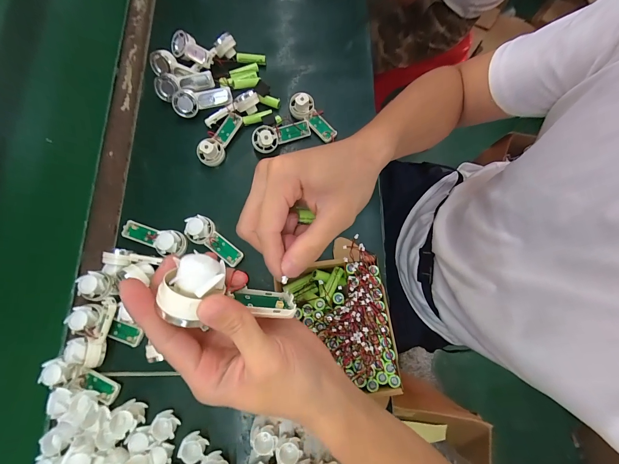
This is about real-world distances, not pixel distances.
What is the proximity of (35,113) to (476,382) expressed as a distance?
2337 mm

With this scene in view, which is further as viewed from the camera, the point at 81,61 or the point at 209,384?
the point at 81,61

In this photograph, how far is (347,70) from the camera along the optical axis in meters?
0.507

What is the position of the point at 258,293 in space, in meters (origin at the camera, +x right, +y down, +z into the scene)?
(-0.039, 0.047, 0.218)

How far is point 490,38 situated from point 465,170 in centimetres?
122.7

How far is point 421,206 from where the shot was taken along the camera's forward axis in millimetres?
540

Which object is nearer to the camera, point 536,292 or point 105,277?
point 536,292

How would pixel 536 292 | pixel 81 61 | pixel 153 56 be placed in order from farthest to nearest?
pixel 81 61, pixel 153 56, pixel 536 292

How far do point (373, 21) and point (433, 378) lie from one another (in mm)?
1148

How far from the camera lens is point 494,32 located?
1.311 meters

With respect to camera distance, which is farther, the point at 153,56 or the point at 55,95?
the point at 55,95

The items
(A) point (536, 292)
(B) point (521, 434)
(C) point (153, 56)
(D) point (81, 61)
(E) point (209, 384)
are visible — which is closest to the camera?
(E) point (209, 384)

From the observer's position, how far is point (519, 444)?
3.231 ft

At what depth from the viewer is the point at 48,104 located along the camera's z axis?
145.8 centimetres

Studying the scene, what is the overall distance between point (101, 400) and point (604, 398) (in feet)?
1.645

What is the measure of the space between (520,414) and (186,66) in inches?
56.45

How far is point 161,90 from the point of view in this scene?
45.8cm

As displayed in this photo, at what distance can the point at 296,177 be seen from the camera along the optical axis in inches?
7.31

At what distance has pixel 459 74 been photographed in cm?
33.5

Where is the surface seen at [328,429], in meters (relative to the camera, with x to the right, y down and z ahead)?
(0.013, 0.132, 0.192)

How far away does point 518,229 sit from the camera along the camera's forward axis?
0.309m

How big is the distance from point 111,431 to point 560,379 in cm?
46.5

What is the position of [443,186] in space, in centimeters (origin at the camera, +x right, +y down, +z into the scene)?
(25.0, -8.5, 53.5)
